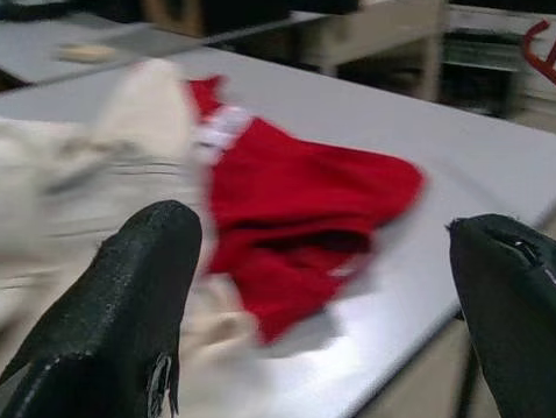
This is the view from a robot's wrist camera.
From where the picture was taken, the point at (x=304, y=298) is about 0.29 meters away.
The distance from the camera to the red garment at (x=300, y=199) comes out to 0.35 meters.
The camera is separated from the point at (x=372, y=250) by 0.33 meters.
